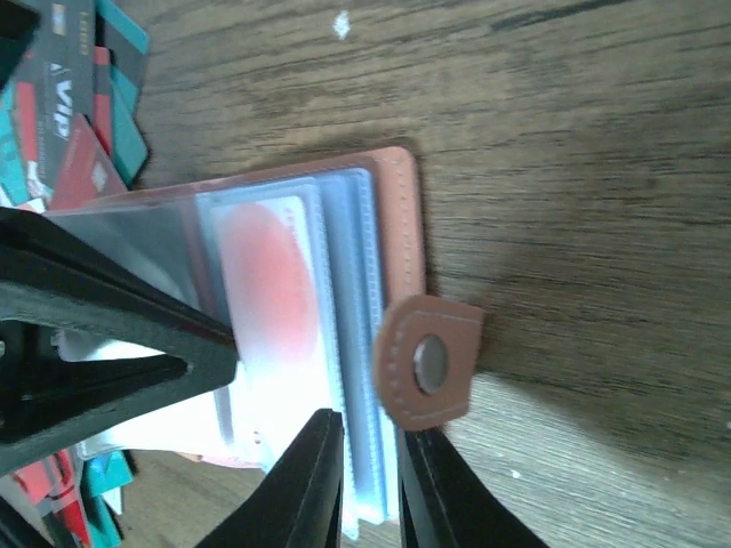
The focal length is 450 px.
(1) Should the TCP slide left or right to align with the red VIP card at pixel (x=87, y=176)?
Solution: left
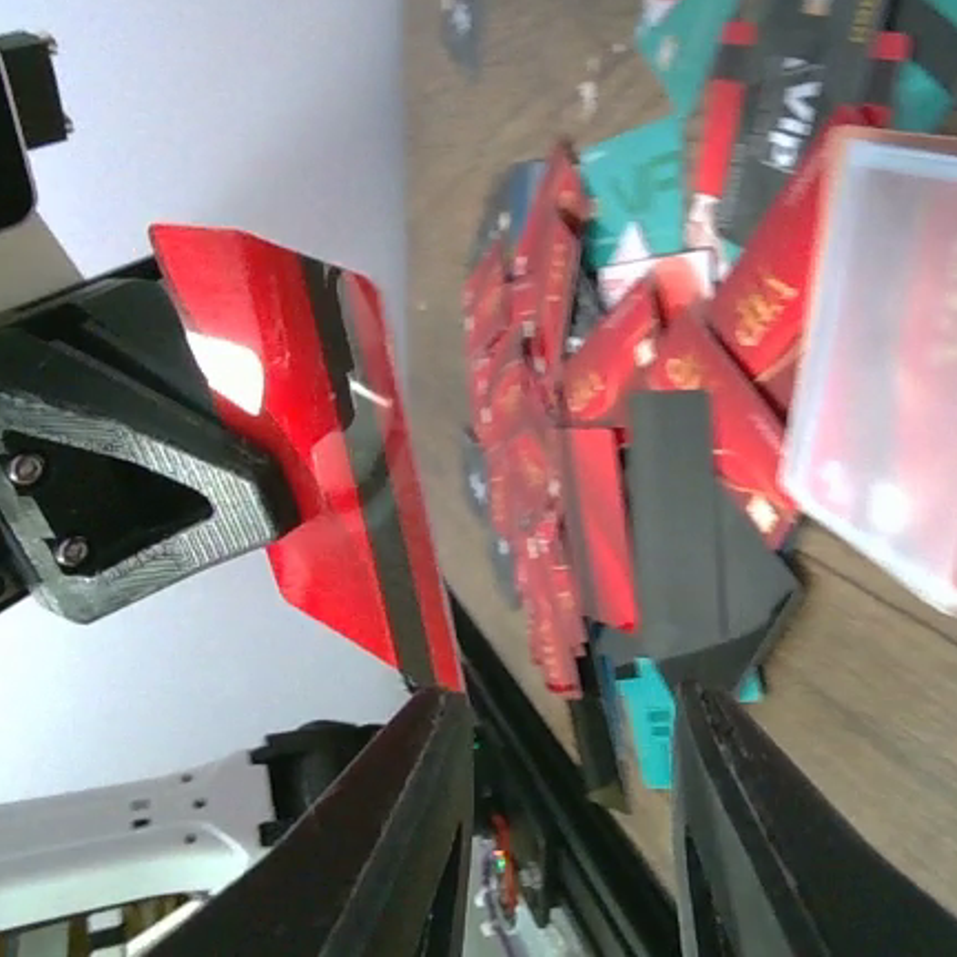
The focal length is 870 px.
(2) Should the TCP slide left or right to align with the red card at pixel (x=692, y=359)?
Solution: right
